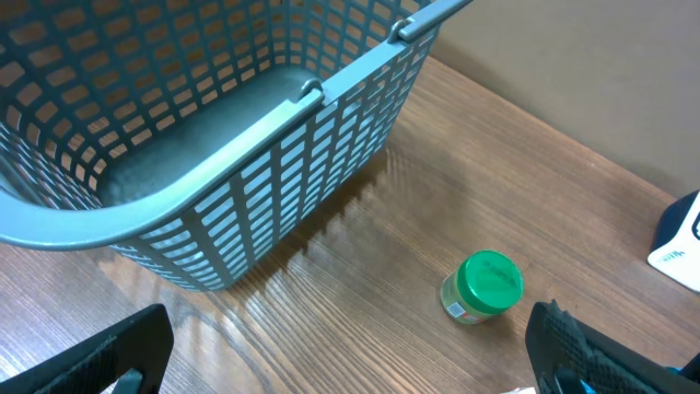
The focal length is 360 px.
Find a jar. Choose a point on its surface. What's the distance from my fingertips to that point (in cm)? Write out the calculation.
Where the fingertips would meet: pixel (347, 323), depth ≈ 9.5 cm
Jar: pixel (482, 288), depth ≈ 37.5 cm
Ahead = object depth − fingertip depth = 37.5 − 9.5 = 28.0 cm
Right of the fingertips ≈ 14.1 cm
Down from the fingertips ≈ 6.2 cm
Straight-line distance = √(ahead² + right² + down²) = √(28.0² + 14.1² + 6.2²) = 32.0 cm
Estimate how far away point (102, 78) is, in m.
0.397
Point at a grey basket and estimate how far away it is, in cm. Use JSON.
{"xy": [198, 111], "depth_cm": 52.8}
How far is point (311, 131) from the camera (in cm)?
27.3
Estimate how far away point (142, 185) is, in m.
0.462
